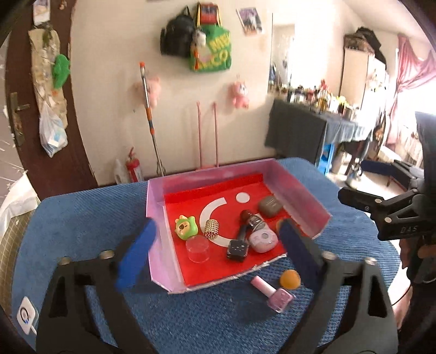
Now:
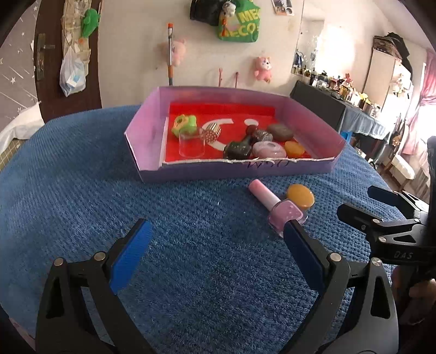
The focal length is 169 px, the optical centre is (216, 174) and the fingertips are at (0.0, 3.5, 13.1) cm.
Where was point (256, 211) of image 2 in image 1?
[257, 299]
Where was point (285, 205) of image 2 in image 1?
[279, 293]
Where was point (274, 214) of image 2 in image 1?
[271, 301]
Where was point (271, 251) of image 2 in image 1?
[271, 323]
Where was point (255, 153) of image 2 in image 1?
[252, 248]
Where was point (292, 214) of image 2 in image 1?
[284, 299]
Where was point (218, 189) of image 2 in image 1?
[229, 287]
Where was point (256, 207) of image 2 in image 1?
[258, 295]
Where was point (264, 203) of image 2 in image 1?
[263, 293]
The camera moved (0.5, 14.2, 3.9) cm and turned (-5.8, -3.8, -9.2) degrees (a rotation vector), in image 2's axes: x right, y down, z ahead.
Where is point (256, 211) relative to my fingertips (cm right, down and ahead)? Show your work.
Same point in image 1: (257, 299)
Lens distortion: too large to triangulate
Depth: about 18.1 cm
Right of the camera: about 4.4 cm
Down from the camera: about 4.2 cm
Offset = (right, down, depth) - fingertips = (4.4, 4.2, 18.1) - (0.0, 3.5, 13.1) = (4.4, 0.7, 5.0) cm
Would closing now pinch that exact spot? no
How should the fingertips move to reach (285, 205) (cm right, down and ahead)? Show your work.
Same point in image 1: (279, 293)
Lens distortion: too large to triangulate
Depth: about 16.7 cm
Right of the camera: about 7.4 cm
Down from the camera: about 3.3 cm
Offset = (right, down, depth) - fingertips = (7.4, 3.3, 16.7) - (0.0, 3.5, 13.1) = (7.4, -0.2, 3.6) cm
Would closing now pinch that exact spot? no
